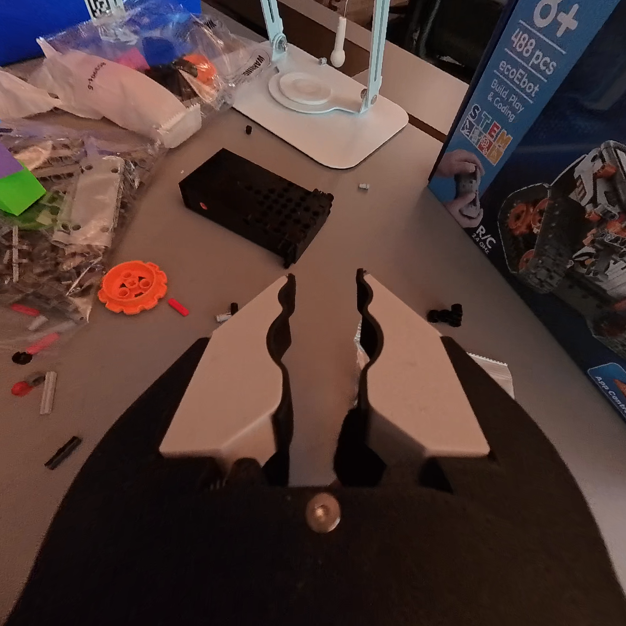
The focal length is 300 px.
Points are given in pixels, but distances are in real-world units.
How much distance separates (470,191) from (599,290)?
12.8 centimetres

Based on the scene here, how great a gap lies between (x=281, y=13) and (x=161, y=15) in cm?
21.5

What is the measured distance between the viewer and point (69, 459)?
0.17m

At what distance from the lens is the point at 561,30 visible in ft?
0.53

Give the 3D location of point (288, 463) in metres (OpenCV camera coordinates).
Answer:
(-0.013, 0.087, 0.177)

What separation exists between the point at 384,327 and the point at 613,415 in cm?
24.6

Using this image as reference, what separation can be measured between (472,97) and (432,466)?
282 mm

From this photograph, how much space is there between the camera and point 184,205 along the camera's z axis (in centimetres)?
25.4

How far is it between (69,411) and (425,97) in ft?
1.67

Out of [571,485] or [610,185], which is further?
[610,185]

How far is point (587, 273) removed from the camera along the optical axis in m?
0.20

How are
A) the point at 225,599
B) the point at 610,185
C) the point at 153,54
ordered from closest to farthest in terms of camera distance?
the point at 225,599, the point at 610,185, the point at 153,54

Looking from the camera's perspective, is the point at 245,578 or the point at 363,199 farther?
the point at 363,199

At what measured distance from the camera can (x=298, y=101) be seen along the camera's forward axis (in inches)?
13.02

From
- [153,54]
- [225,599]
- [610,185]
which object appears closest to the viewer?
[225,599]

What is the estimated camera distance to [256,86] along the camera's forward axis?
0.34 m

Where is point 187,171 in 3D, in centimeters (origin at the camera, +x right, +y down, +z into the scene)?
(-11.1, -12.8, 27.1)

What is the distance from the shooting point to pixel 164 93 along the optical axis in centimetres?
25.9

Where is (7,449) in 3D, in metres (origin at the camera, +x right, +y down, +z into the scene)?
(-0.155, 0.069, 0.164)

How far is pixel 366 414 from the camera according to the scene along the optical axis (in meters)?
0.08

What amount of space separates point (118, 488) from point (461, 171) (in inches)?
12.27

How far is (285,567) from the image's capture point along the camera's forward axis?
45 mm

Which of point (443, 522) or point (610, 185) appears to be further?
point (610, 185)
